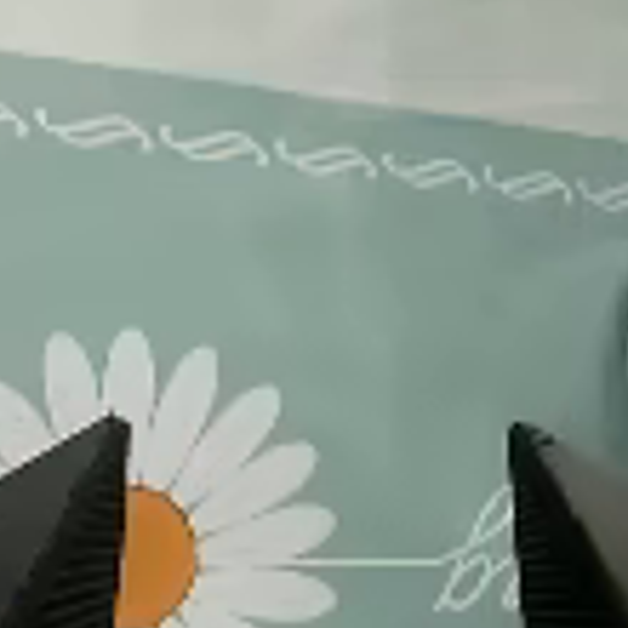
In this picture, how far from the camera is pixel (2, 248), in inches? Format: JSON
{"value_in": 14.1}

Please report the distance between the lens and pixel (482, 242). In inches, please. Format: JSON
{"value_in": 16.4}

Depth estimate for pixel (151, 550), please. In inches, please. Format: JSON
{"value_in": 14.3}

Estimate the camera's range to pixel (431, 128). In inches, please. Format: JSON
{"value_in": 16.2}

What's the z-distance of pixel (453, 442) from the camera, in inches? Format: JSON
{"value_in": 16.0}

how much further is pixel (613, 202) than pixel (128, 145) from the cam
In inches, please. Format: JSON
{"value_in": 2.5}

Distance from pixel (151, 550) to pixel (613, 202), in inches? Format: JSON
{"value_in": 7.2}

